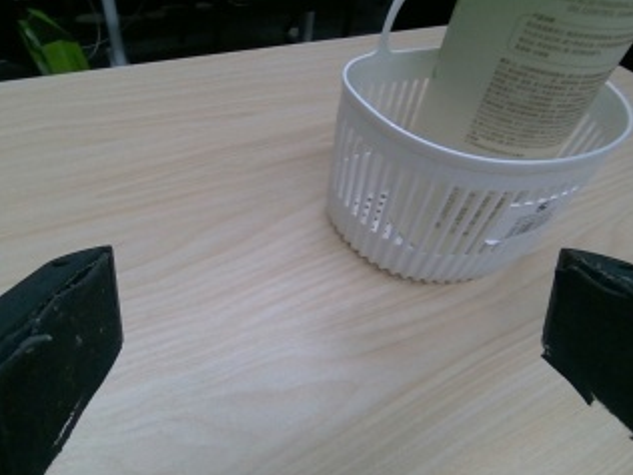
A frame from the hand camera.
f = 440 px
[INFO] the basket at x=429, y=211 distance from viewpoint: 227 mm
[INFO] measured depth of the bottle at x=531, y=81: 195 mm
[INFO] sensor-to-spot at x=157, y=449 distance: 190 mm
[INFO] depth of the spot at x=429, y=449: 207 mm
